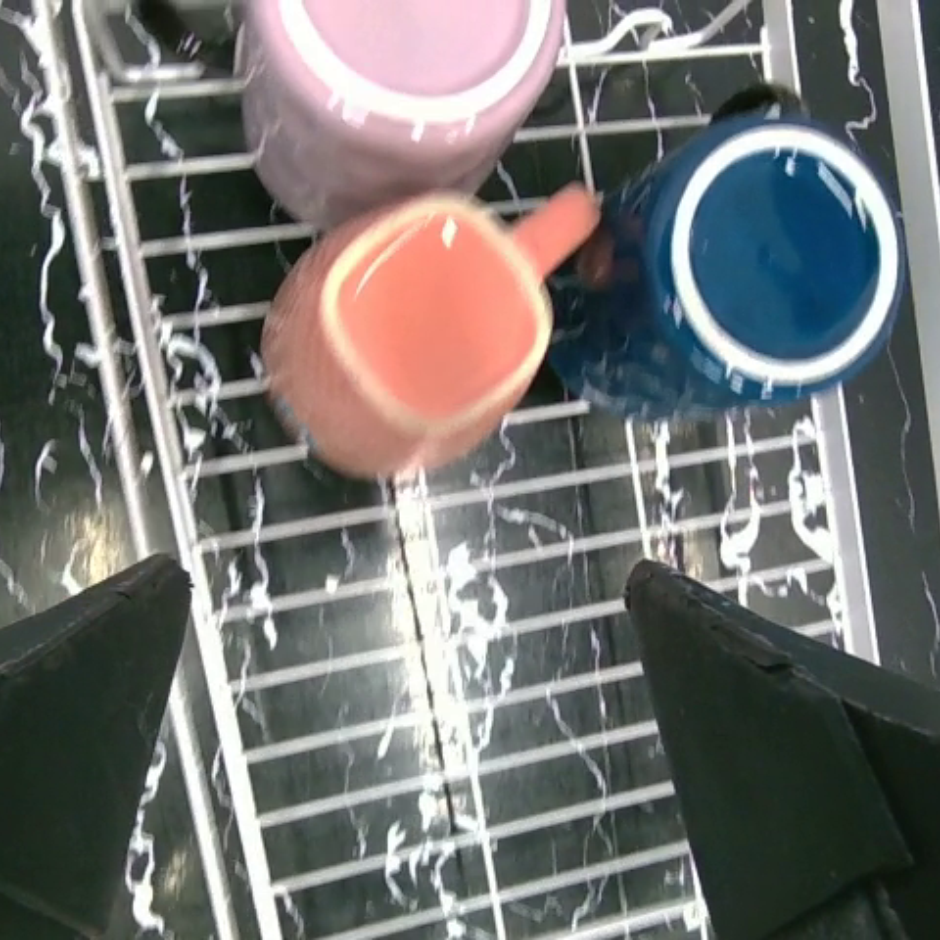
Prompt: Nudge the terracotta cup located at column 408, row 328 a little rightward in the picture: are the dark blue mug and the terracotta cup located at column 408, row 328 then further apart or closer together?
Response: Closer together

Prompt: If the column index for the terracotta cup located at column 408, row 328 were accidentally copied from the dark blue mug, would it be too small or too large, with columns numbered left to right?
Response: Too large

